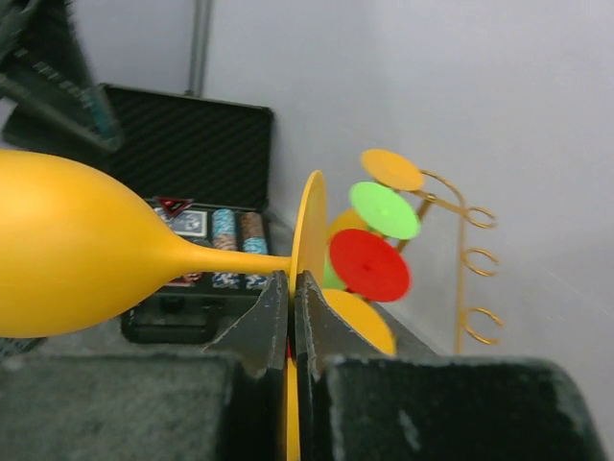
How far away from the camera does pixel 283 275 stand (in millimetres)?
137

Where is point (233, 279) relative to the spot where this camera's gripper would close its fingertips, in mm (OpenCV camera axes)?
(-110, 58, 495)

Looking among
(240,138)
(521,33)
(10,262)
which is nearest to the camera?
(10,262)

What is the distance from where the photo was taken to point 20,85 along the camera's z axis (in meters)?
0.246

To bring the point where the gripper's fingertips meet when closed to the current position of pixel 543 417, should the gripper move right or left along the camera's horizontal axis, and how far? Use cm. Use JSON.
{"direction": "right", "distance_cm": 2.3}

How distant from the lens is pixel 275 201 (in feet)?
3.037

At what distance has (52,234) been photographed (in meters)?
0.145

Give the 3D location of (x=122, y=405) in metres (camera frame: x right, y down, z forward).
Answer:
(-0.014, 0.013, 0.031)

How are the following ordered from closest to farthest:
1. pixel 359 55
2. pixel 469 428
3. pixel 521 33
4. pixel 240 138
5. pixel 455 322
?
1. pixel 469 428
2. pixel 521 33
3. pixel 359 55
4. pixel 455 322
5. pixel 240 138

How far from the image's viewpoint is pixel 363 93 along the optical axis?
68.9 cm

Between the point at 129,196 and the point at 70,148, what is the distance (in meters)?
0.177

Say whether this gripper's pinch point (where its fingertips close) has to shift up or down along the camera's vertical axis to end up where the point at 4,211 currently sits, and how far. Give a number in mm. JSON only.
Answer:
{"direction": "up", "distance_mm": 24}

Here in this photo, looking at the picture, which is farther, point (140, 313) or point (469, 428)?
point (140, 313)

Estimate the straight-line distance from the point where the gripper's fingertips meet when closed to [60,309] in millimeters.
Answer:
88

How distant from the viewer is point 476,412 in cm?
3.2

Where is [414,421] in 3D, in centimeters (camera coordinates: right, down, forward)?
(0.8, 1.4, 3.1)

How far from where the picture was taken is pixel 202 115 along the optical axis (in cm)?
78.5

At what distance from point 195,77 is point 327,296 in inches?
31.12

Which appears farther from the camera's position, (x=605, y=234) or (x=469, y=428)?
(x=605, y=234)

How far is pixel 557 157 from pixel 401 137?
0.223 metres

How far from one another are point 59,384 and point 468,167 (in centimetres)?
64.5

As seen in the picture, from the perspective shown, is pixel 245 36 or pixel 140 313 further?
pixel 245 36

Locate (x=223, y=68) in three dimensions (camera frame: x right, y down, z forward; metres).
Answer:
(-0.181, -0.348, 0.889)

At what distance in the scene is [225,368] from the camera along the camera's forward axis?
34 mm

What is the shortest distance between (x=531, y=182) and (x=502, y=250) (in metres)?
0.111

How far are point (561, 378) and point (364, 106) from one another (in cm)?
70.1

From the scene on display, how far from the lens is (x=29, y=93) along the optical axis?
0.249 metres
